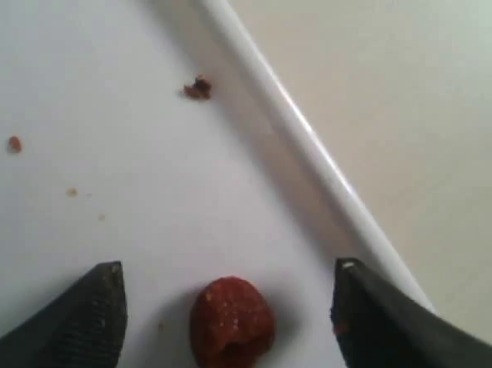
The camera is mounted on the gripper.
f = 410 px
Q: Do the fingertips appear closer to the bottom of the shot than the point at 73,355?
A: no
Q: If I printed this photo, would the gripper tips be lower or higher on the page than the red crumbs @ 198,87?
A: lower
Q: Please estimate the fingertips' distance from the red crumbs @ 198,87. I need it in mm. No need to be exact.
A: ~63 mm
